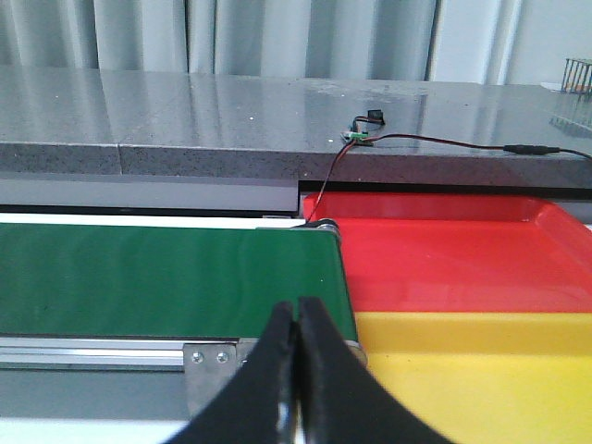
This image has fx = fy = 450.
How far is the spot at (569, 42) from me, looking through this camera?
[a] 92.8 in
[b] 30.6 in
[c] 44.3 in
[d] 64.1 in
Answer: c
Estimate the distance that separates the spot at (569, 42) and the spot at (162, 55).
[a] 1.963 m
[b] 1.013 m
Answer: b
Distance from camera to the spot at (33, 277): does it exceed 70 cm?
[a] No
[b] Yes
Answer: a
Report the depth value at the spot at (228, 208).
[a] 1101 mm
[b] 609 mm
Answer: b
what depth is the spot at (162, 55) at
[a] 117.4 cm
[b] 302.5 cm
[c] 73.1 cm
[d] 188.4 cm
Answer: a
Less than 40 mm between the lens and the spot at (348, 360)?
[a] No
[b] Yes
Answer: a
